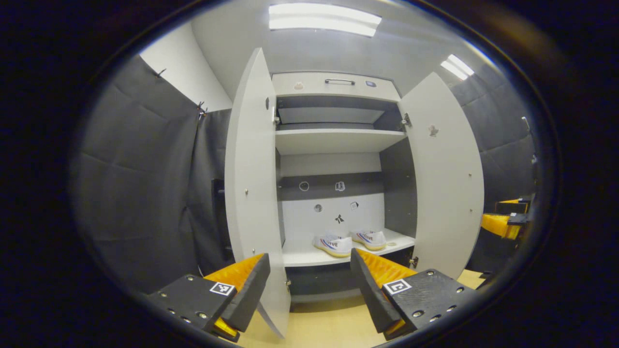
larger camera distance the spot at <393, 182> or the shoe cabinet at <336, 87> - the spot at <393, 182>
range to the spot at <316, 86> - 504 mm
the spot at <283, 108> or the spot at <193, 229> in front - the spot at <283, 108>
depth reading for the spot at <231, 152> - 183 mm
